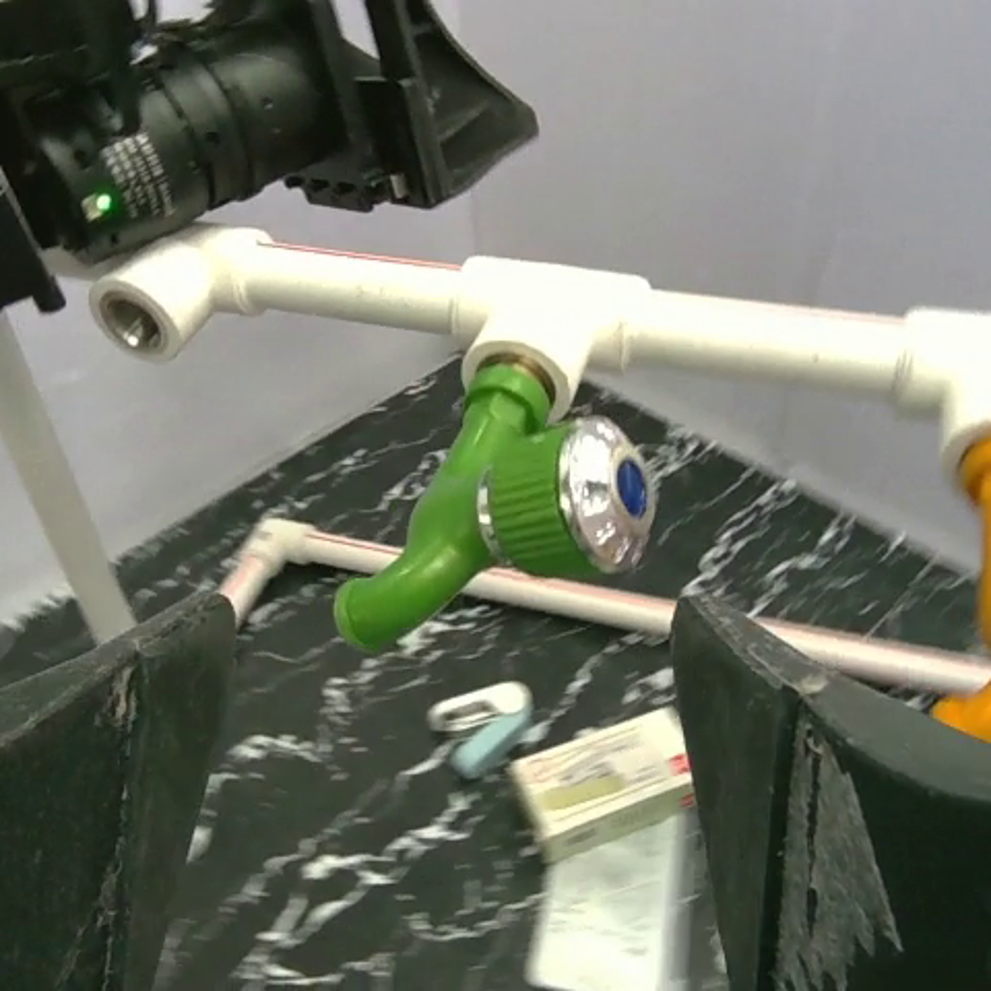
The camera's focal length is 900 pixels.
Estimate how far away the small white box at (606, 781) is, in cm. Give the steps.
Real span: about 6.4 cm
Edges: (588, 733), (626, 833)
Span in pixels = sqrt((626 - 588)^2 + (833 - 733)^2) = 107 px
Depth = focal length * real span / span in pixels = 900 * 6.4 / 107 = 53.8 cm
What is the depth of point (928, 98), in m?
0.58
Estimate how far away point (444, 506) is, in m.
0.24
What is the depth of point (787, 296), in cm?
73.2
